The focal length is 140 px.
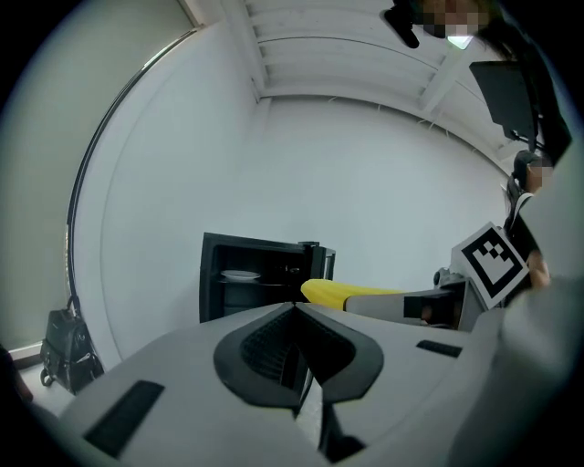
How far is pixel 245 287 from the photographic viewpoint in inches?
27.60

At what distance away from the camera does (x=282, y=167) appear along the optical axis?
118.6 cm

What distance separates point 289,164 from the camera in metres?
1.184

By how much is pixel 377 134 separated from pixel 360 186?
0.715 m

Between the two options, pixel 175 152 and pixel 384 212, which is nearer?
pixel 175 152

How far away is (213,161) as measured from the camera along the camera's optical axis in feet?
2.766

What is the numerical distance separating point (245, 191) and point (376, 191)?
1.196 meters

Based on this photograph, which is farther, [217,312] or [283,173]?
[283,173]

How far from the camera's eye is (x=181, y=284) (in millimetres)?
670

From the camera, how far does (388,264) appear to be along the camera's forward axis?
105.5 cm

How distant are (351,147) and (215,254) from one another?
4.743 ft

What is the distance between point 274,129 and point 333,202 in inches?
39.46

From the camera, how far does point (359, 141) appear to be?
1158 mm

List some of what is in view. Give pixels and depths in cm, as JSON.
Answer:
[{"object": "white plate", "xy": [240, 275], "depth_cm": 57.8}]

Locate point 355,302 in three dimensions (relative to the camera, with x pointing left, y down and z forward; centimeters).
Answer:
(-6.5, 7.0, 12.7)

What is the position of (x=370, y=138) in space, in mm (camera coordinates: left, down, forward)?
(-821, -1012, 1154)

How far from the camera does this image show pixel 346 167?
1.145 meters

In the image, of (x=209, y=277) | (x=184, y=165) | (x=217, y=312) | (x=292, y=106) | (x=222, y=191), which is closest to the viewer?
(x=209, y=277)
